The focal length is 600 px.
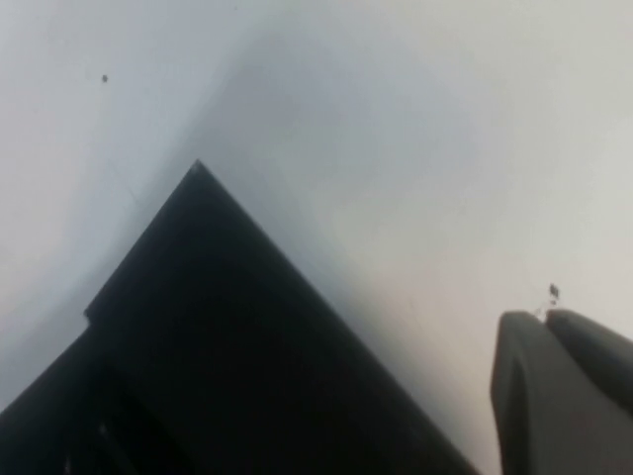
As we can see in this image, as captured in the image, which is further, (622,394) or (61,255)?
(61,255)

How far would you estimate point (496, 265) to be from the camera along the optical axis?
0.705ft

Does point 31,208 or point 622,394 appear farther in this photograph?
point 31,208

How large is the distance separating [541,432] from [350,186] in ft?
0.541

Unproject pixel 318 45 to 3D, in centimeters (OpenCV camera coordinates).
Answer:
(0.2, -8.0, 23.4)

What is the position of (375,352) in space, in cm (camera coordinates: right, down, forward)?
(2.2, 3.8, 22.2)

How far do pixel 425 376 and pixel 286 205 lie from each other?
83 millimetres

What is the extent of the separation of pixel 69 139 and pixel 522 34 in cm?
18.6

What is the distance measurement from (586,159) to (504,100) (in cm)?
3.5

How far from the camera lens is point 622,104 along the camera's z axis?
0.681 feet

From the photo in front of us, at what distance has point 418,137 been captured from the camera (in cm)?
22.4

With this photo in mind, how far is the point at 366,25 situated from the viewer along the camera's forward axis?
23.0 cm

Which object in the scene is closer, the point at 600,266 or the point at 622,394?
the point at 622,394

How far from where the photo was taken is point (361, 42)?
0.230m

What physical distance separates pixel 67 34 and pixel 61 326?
125 millimetres

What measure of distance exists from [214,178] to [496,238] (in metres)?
0.111

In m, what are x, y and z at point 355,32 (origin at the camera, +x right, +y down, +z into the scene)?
(0.016, -0.084, 0.231)

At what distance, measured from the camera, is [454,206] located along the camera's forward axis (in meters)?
0.220

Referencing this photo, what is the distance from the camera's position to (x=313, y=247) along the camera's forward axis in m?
0.231

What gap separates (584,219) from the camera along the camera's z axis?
209mm

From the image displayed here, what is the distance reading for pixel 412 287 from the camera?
221 mm
